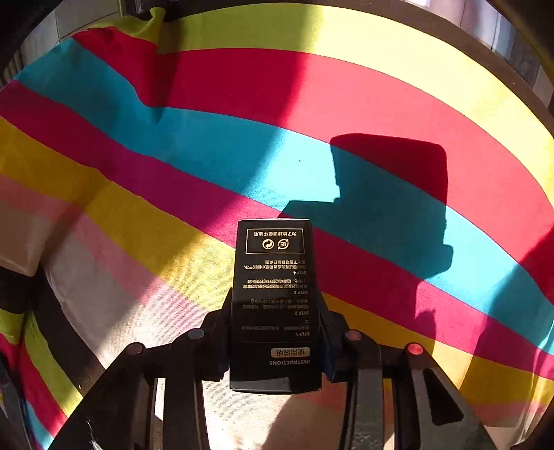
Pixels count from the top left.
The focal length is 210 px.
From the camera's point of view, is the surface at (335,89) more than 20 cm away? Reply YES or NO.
NO.
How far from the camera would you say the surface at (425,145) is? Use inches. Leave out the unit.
3.8
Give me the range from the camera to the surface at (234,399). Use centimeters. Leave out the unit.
9.5
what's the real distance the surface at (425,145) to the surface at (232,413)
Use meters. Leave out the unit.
0.194
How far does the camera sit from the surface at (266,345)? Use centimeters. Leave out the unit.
8.1
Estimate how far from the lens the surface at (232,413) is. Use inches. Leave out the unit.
3.5
